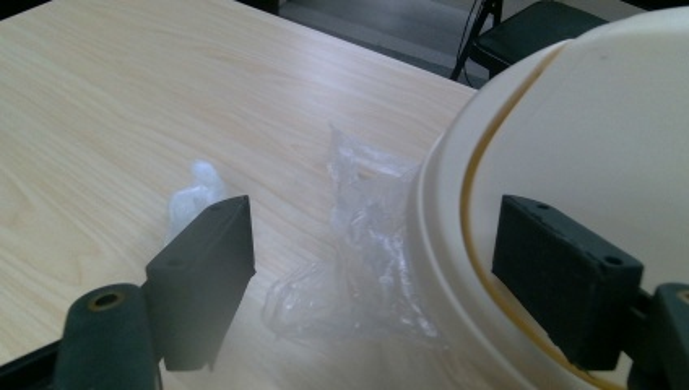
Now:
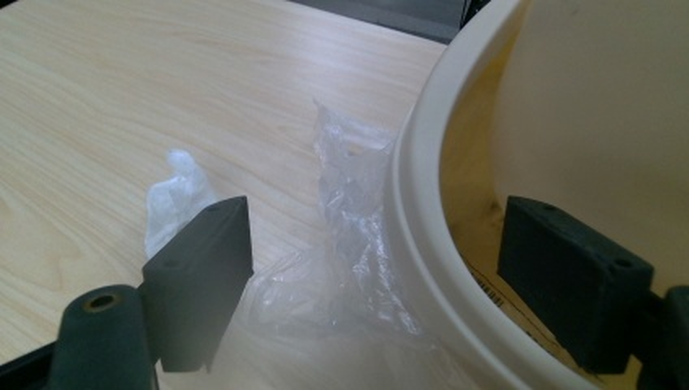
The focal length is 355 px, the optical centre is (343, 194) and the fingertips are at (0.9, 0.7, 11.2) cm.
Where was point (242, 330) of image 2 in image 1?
[266, 331]
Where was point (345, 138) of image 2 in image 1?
[355, 161]
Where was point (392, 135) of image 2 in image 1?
[398, 160]
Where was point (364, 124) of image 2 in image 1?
[374, 148]
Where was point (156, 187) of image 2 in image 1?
[179, 194]
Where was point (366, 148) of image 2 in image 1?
[377, 172]
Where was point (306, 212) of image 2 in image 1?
[315, 226]
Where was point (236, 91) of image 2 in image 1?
[252, 108]
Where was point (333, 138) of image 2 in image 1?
[345, 160]
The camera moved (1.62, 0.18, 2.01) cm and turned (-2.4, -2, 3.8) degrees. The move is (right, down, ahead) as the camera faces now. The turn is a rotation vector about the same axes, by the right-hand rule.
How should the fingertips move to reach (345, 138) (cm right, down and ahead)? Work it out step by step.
In image 1: (355, 161)
Lens distortion: small
Without the rotation = (355, 161) rotated by (2.4, 2, -3.8) degrees = (365, 145)
Parallax in x = 365 - 345 = 20 px
Pixels from centre = 365 - 343 = 22 px
Depth = (focal length * move right - pixels from centre * move ahead) / parallax = (355 * 1.62 - 22 * 2.01) / 20 = (575.1 - 44.22) / 20 = 530.88 / 20 = 26.5 cm
Right of the camera = (x - centre x) * depth / focal length = (345 - 343) * 26.5 / 355 = 0.1 cm
Down from the camera = (y - centre y) * depth / focal length = (138 - 194) * 26.5 / 355 = -4.2 cm
Offset = (right, down, depth) - fingertips = (0.1, -4.2, 26.5) - (0.9, 0.7, 11.2) = (-0.8, -4.9, 15.3) cm
Between the fingers? no
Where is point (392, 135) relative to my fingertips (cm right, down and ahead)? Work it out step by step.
In image 1: (398, 160)
Lens distortion: small
Without the rotation = (398, 160) rotated by (2.4, 2, -3.8) degrees = (408, 141)
Parallax in x = 408 - 392 = 16 px
Pixels from centre = 408 - 343 = 65 px
Depth = (focal length * move right - pixels from centre * move ahead) / parallax = (355 * 1.62 - 65 * 2.01) / 16 = (575.1 - 130.65) / 16 = 444.45 / 16 = 27.8 cm
Right of the camera = (x - centre x) * depth / focal length = (392 - 343) * 27.8 / 355 = 3.8 cm
Down from the camera = (y - centre y) * depth / focal length = (135 - 194) * 27.8 / 355 = -4.6 cm
Offset = (right, down, depth) - fingertips = (3.8, -4.6, 27.8) - (0.9, 0.7, 11.2) = (2.9, -5.3, 16.6) cm
Between the fingers? no
